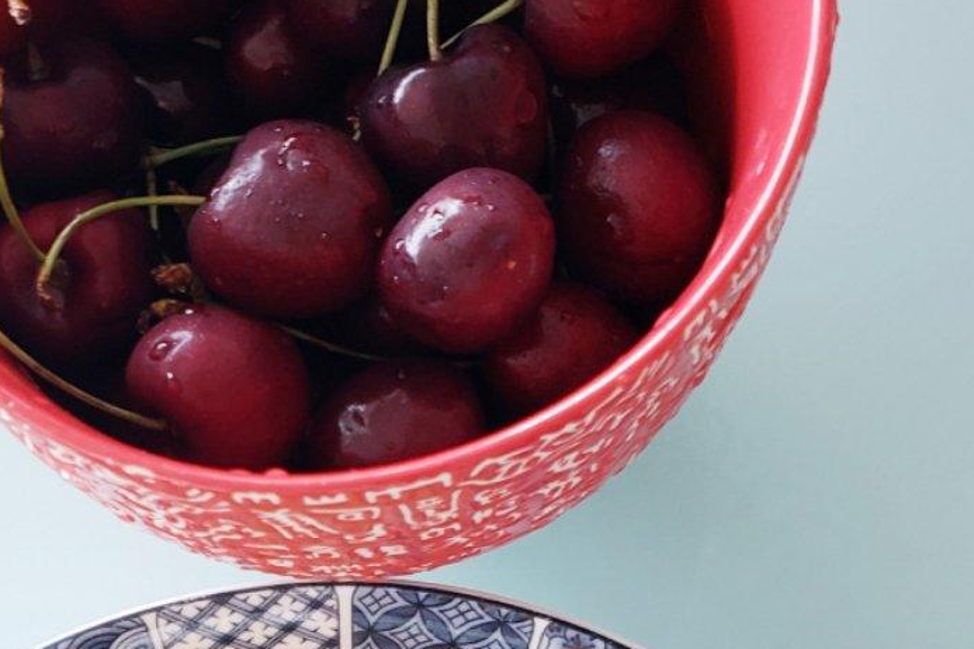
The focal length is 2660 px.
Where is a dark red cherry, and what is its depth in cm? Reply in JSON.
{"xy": [293, 224], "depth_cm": 39.6}
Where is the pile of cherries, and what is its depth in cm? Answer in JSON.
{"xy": [340, 165], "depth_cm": 39.7}
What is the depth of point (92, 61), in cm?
41.7
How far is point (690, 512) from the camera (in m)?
0.49
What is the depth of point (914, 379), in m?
0.49
